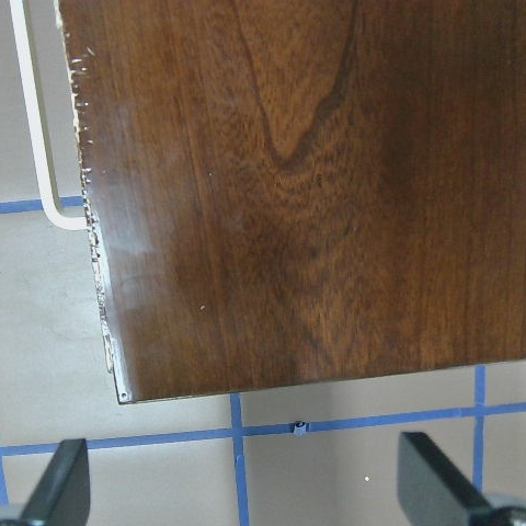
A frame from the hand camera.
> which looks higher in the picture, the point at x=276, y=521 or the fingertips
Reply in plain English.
The fingertips are higher in the picture.
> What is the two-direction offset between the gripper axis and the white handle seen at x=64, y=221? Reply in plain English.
The in-plane displacement from the gripper axis to the white handle seen at x=64, y=221 amounts to 9.6 centimetres to the left and 6.6 centimetres up.
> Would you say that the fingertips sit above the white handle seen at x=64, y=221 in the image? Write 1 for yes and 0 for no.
0.
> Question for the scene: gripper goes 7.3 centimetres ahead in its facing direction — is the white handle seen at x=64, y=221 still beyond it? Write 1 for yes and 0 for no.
1
